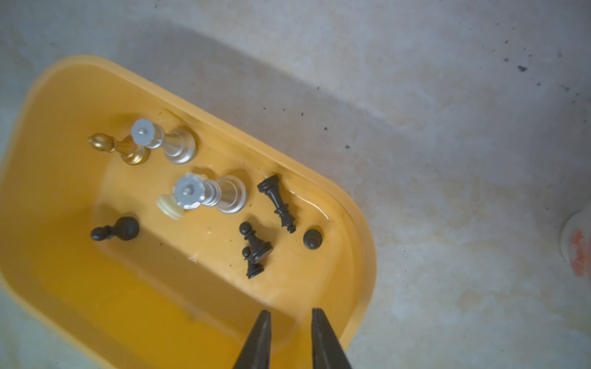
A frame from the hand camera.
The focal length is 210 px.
Please say if the small black pawn located at (126, 227) is on the left or right of the tool.
(A) right
(B) left
B
